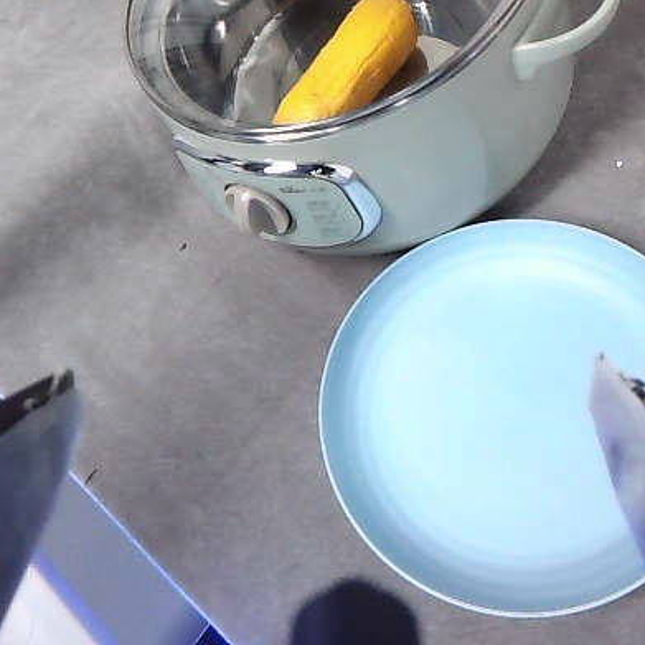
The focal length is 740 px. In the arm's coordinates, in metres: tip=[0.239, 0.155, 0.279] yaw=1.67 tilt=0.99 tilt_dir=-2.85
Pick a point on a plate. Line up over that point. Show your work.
Plate: pixel (467, 470)
Where the gripper would land: (489, 606)
Error right in the picture: about -0.006 m
Error up in the picture: about 0.064 m
Picture right, in the arm's axes = (cos(yaw), sin(yaw)) = (cos(1.67), sin(1.67)) = (-0.099, 0.995)
Picture up, in the arm's axes = (-sin(yaw), cos(yaw)) = (-0.995, -0.099)
Move = error right * picture right + error up * picture up = -0.006 * (-0.099, 0.995) + 0.064 * (-0.995, -0.099) = (-0.063, -0.012) m
New position = tip + move = (0.239, 0.155) + (-0.063, -0.012) = (0.176, 0.143) m
Distance to move = sqrt((-0.063)^2 + (-0.012)^2) = 0.064 m
Already lined up (within 0.02 m)? 0.064 >= 0.02, so no
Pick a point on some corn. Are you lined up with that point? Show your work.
Corn: pixel (371, 43)
Where the gripper would land: (489, 606)
Error right in the picture: about -0.031 m
Error up in the picture: about 0.287 m
Picture right, in the arm's axes = (cos(yaw), sin(yaw)) = (cos(1.67), sin(1.67)) = (-0.099, 0.995)
Picture up, in the arm's axes = (-sin(yaw), cos(yaw)) = (-0.995, -0.099)
Move = error right * picture right + error up * picture up = -0.031 * (-0.099, 0.995) + 0.287 * (-0.995, -0.099) = (-0.282, -0.059) m
New position = tip + move = (0.239, 0.155) + (-0.282, -0.059) = (-0.043, 0.096) m
Distance to move = sqrt((-0.282)^2 + (-0.059)^2) = 0.288 m
Lined up (within 0.02 m)? 0.288 >= 0.02, so no
